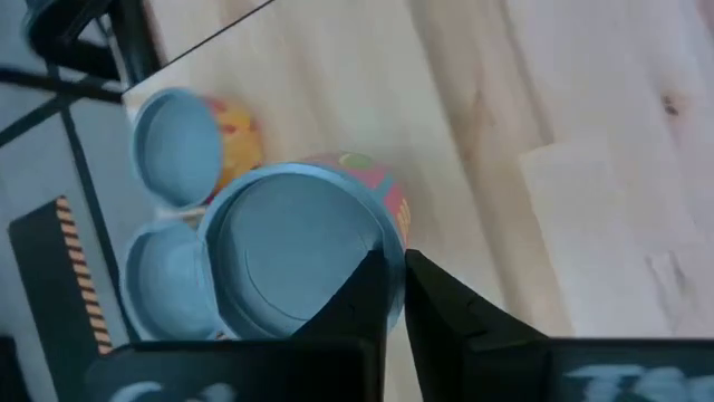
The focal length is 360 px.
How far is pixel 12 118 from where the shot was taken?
1661mm

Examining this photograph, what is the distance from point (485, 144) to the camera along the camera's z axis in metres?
0.206

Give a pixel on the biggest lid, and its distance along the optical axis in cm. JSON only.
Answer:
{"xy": [292, 251], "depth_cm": 11.2}

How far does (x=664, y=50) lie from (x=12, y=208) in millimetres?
2387

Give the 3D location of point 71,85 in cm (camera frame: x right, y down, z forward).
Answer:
(-17.1, -7.1, 21.2)

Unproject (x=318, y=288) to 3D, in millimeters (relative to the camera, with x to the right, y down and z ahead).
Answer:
(-13, 26, 112)

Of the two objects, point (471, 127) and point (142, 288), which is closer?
point (142, 288)

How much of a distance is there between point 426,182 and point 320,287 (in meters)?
0.085

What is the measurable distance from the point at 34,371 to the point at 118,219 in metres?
1.034

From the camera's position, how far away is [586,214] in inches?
7.51

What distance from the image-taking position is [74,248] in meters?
1.587

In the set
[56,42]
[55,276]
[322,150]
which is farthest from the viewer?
[55,276]

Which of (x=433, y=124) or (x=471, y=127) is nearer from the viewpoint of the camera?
(x=433, y=124)

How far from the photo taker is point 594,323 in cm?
19.4

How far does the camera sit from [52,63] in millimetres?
298

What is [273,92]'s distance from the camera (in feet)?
0.656

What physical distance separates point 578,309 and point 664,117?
10.7 centimetres

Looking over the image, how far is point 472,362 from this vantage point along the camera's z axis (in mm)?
55
